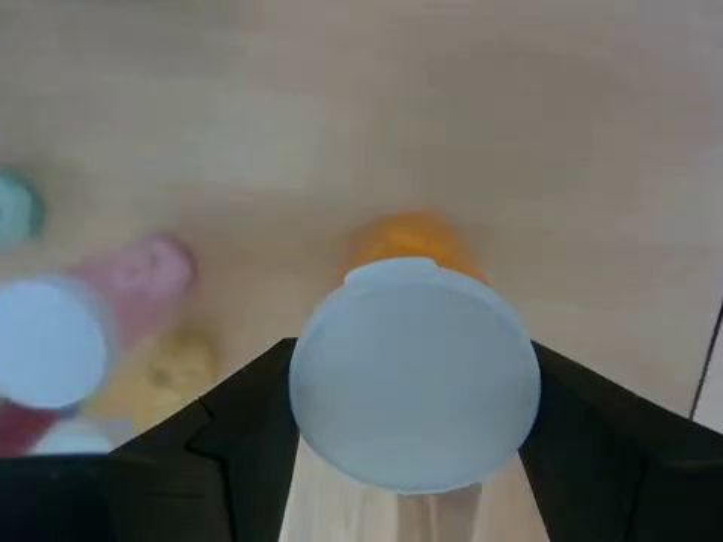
Can you tell how far the surface at <506, 116> is from the camera? Measure in m.
0.141 m
Can you tell how far the surface at <416, 298> is from the camera? Measure in m.
0.080 m
Can you tell how far the surface at <47, 383> is from the camera? Measure in m.
0.093 m
Can you tell how far the surface at <333, 279> is from the camera? Measure in m.
0.152 m
